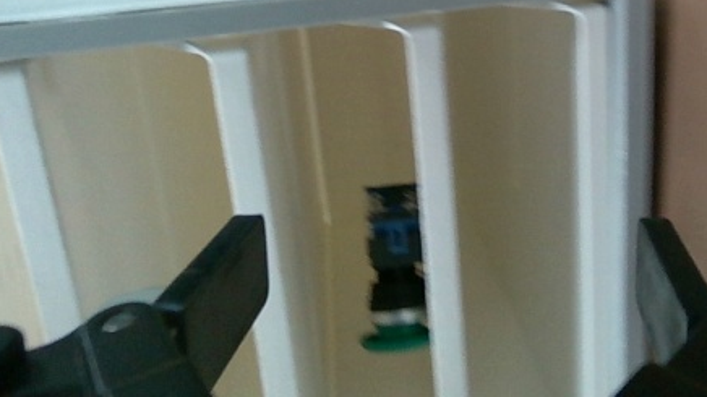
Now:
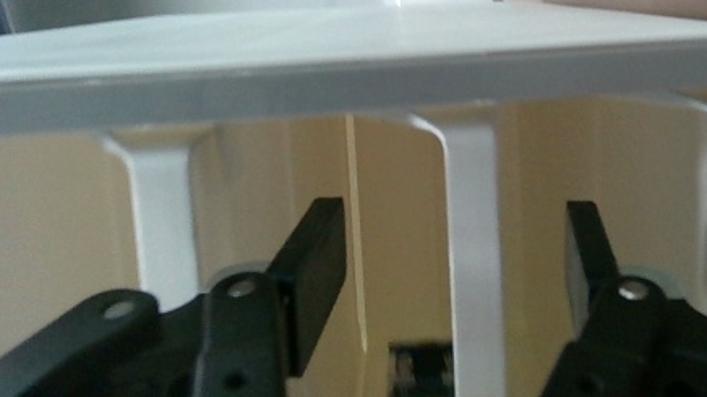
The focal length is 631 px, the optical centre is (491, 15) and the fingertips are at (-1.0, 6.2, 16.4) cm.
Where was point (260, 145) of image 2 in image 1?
[264, 44]
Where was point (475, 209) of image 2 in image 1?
[430, 80]
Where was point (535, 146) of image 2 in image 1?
[466, 42]
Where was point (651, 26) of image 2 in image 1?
out of view
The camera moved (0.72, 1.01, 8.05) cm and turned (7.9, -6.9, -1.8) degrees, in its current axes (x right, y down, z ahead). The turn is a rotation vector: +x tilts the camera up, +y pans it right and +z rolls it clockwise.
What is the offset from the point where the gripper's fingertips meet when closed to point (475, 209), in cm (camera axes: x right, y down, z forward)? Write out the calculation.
Match in image 1: (430, 80)
Lens distortion: small
Without the rotation = (430, 80) rotated by (-7.9, 6.9, 1.8) degrees = (502, 169)
Parallax in y = 169 - 209 = -40 px
Pixels from centre = 169 - 15 = 154 px
Depth = (focal length · move down - pixels from centre · move ahead) / parallax = (631 · 1.01 - 154 · 8.05) / (-40) = (637.31 - 1239.7) / (-40) = -602.39 / (-40) = 15.1 cm
Right of the camera = (x - centre x) · depth / focal length = (475 - 491) · 15.1 / 631 = -0.4 cm
Down from the camera = (y - centre y) · depth / focal length = (209 - 15) · 15.1 / 631 = 4.6 cm
Offset = (right, down, depth) - fingertips = (-0.4, 4.6, 15.1) - (-1.0, 6.2, 16.4) = (0.6, -1.6, -1.3) cm
Between the fingers? maybe
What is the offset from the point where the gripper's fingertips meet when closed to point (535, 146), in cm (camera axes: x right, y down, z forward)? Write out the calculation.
Match in image 1: (466, 42)
Lens distortion: small
Without the rotation = (466, 42) rotated by (-7.9, 6.9, 1.8) degrees = (540, 131)
Parallax in y = 131 - 146 = -15 px
Pixels from centre = 131 - 15 = 116 px
Depth = (focal length · move down - pixels from centre · move ahead) / parallax = (631 · 1.01 - 116 · 8.05) / (-15) = (637.31 - 933.8) / (-15) = -296.49 / (-15) = 19.8 cm
Right of the camera = (x - centre x) · depth / focal length = (535 - 491) · 19.8 / 631 = 1.4 cm
Down from the camera = (y - centre y) · depth / focal length = (146 - 15) · 19.8 / 631 = 4.1 cm
Offset = (right, down, depth) - fingertips = (1.4, 4.1, 19.8) - (-1.0, 6.2, 16.4) = (2.4, -2.1, 3.4) cm
Between the fingers? no
